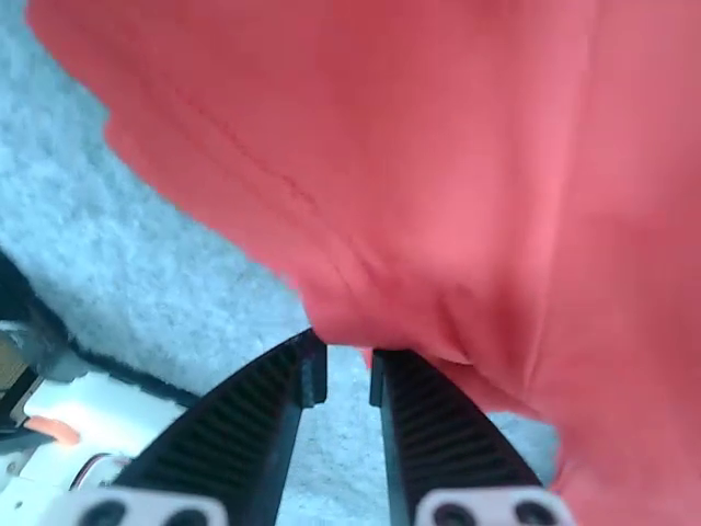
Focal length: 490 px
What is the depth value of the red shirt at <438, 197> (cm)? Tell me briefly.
Looking through the camera, the red shirt at <438, 197> is about 10.4cm away.
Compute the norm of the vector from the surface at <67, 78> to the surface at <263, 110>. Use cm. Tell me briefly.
The distance of the surface at <67, 78> from the surface at <263, 110> is about 4.6cm.
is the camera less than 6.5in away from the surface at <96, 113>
yep
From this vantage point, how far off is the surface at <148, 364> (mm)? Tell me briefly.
The camera sees the surface at <148, 364> at a depth of 194mm.
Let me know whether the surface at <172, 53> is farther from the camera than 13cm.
nope
